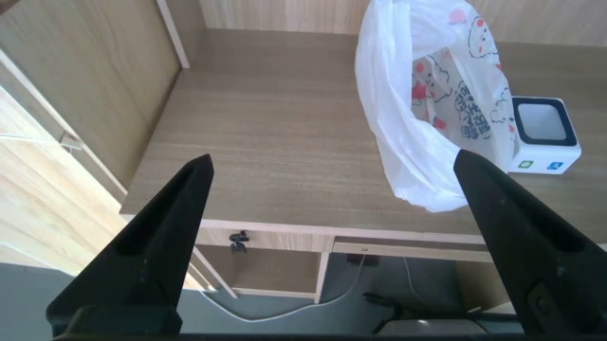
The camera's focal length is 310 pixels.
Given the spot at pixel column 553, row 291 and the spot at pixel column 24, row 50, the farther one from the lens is the spot at pixel column 24, row 50.
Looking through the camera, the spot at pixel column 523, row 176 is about 19 inches away.
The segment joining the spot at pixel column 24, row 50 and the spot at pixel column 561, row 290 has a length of 17 inches.
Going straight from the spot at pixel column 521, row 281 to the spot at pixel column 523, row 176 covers 19 inches.
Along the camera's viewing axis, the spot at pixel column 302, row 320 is 38 inches out.
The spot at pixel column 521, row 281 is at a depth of 3 inches.
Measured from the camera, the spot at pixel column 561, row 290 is 3 inches away.
